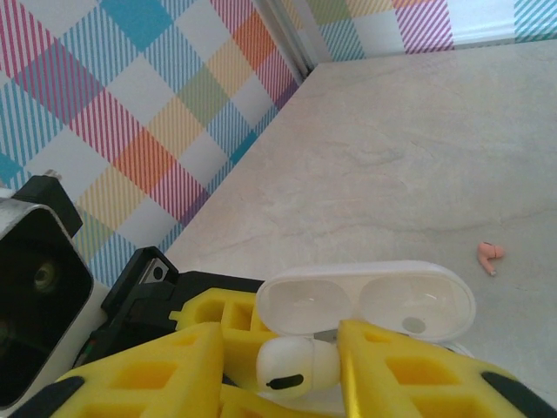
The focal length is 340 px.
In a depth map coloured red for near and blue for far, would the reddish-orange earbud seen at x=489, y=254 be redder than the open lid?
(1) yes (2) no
2
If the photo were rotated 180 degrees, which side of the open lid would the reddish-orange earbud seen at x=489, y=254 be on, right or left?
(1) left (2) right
1
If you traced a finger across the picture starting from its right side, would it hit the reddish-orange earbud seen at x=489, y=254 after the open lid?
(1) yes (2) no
2
